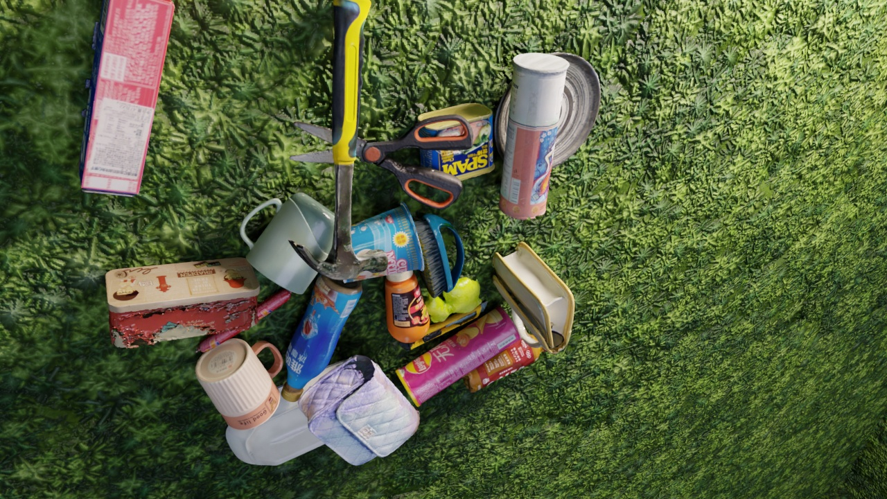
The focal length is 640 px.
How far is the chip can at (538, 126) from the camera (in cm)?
85.7
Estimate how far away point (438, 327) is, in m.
1.053
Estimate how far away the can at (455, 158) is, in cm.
84.5
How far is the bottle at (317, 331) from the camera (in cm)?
91.9
